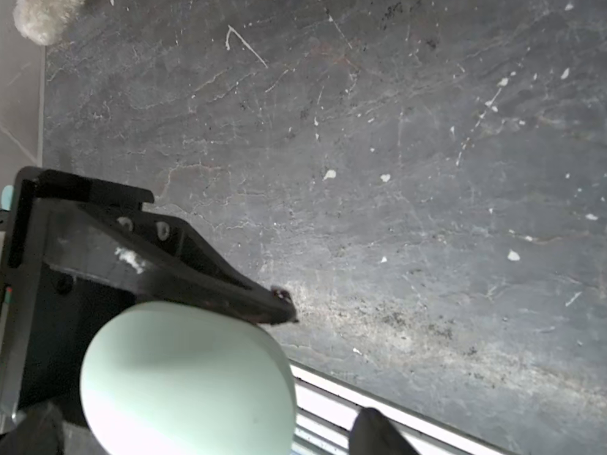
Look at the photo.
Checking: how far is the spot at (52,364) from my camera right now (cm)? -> 13.0 centimetres.
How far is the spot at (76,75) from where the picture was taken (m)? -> 0.542 metres.
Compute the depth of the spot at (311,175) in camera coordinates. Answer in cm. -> 43.3 centimetres.
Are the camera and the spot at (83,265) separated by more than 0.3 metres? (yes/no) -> No.
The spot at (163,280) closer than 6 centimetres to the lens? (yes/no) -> No.
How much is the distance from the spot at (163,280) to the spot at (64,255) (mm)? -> 37 millimetres.
